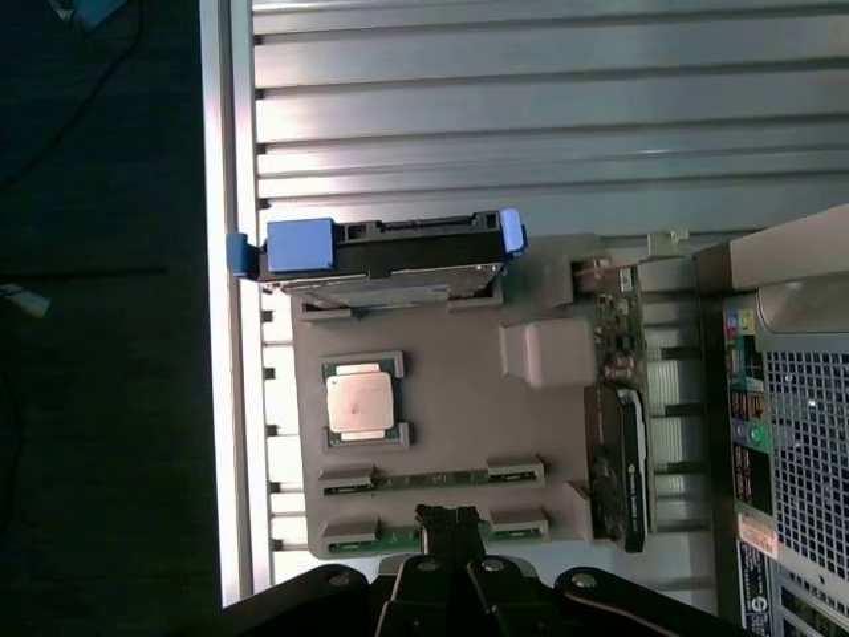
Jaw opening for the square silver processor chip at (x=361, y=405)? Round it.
0.04 m

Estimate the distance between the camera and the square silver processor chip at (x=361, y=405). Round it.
0.34 m

